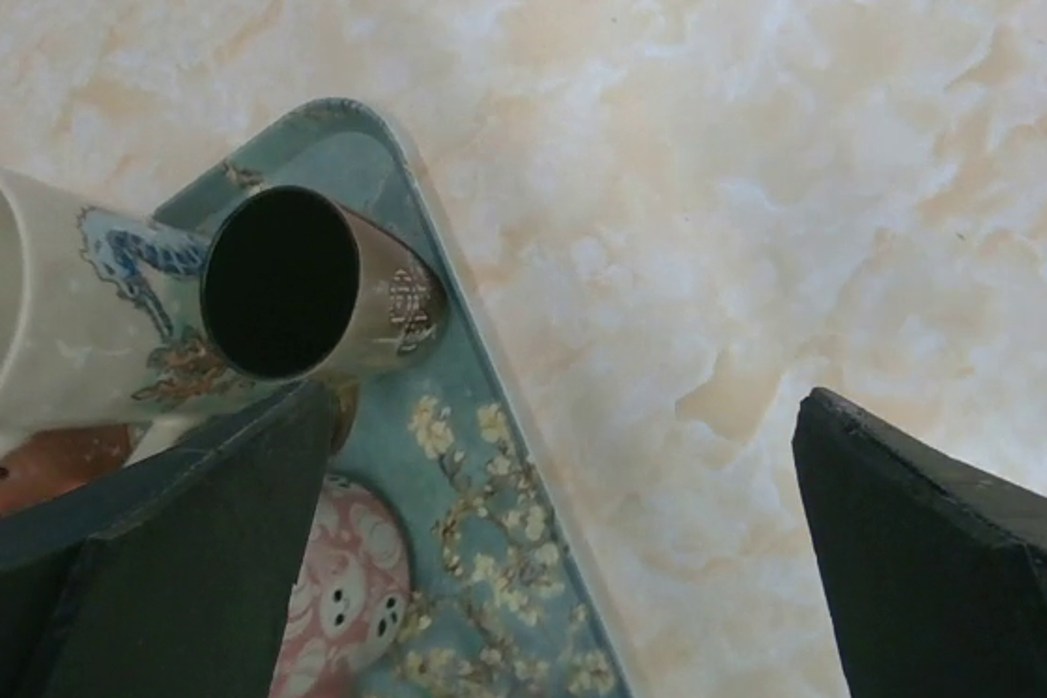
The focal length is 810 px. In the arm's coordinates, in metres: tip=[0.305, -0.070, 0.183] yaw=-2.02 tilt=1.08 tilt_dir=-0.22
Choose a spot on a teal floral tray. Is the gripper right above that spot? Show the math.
Teal floral tray: pixel (498, 676)
Where the gripper would land: (728, 422)
Offset right in the image ≈ -0.094 m
Offset up in the image ≈ -0.098 m
Image right, in the arm's axes = (cos(yaw), sin(yaw)) = (cos(-2.02), sin(-2.02)) = (-0.434, -0.901)
Image up, in the arm's axes = (-sin(yaw), cos(yaw)) = (0.901, -0.434)
Move = offset right · image right + offset up · image up = -0.094 · (-0.434, -0.901) + (-0.098) · (0.901, -0.434) = (-0.048, 0.127) m
Goal = tip + move = (0.305, -0.070) + (-0.048, 0.127) = (0.257, 0.057) m
Distance to move = √((-0.048)² + 0.127²) = 0.136 m
Lined up (within 0.02 m)? 0.136 ≥ 0.02, so no
